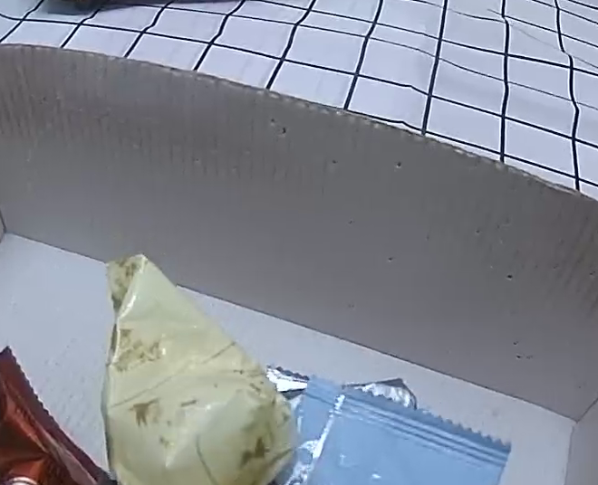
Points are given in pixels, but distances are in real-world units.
Query: What's the spatial distance between the spot at (561, 296) and the spot at (233, 214)? Tell me briefly.
Result: Close to 12.3 centimetres.
Query: At what distance from the camera does the spot at (232, 260) appear? Tell me briefly.
Result: Around 26.9 centimetres.
Query: If I'm looking through this camera, how far away is the spot at (29, 453)? Tell me briefly.
Result: Maybe 17.6 centimetres.
